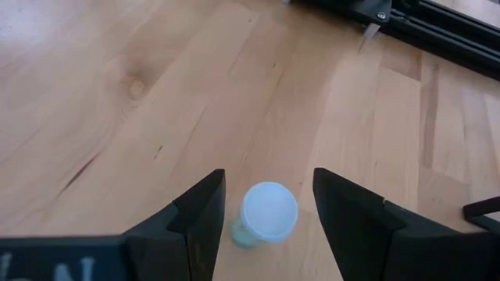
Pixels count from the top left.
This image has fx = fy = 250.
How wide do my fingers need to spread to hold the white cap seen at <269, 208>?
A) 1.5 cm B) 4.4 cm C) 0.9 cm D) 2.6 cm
D) 2.6 cm
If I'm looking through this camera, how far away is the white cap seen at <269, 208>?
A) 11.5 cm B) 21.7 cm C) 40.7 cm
A) 11.5 cm
